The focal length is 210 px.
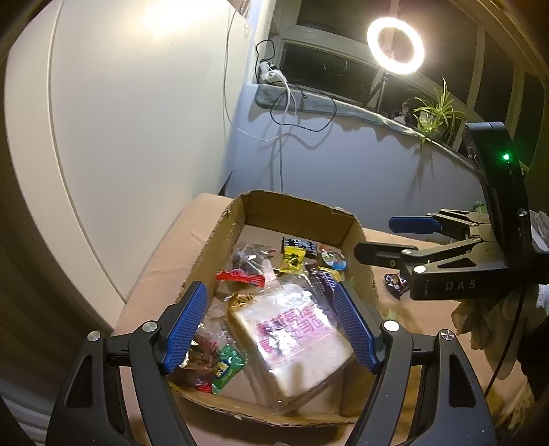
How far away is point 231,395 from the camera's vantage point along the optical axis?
0.461 feet

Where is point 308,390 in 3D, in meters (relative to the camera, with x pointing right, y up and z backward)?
(0.030, -0.128, -0.127)

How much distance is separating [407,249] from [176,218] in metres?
0.35

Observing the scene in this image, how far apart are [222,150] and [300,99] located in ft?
0.97

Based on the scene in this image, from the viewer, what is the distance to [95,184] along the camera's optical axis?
13.3cm

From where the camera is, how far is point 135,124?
16.6cm

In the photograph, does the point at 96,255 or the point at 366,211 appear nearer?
the point at 96,255

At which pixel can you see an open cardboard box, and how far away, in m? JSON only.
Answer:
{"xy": [295, 206], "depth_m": 0.299}

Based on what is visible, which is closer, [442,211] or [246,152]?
[442,211]

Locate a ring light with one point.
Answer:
(395, 45)

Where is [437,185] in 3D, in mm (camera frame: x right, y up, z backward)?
(723, 184, -685)

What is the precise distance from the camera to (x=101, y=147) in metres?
0.13

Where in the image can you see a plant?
(436,110)

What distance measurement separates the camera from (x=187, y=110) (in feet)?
0.91

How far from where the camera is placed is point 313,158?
70.3cm

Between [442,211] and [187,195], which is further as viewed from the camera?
[187,195]

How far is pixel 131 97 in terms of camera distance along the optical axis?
14.3cm

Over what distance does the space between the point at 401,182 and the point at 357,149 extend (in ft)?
0.80

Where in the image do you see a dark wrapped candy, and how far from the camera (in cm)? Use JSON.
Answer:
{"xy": [396, 283], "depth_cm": 26.6}

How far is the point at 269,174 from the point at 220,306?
619 mm

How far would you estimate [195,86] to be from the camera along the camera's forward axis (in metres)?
0.27
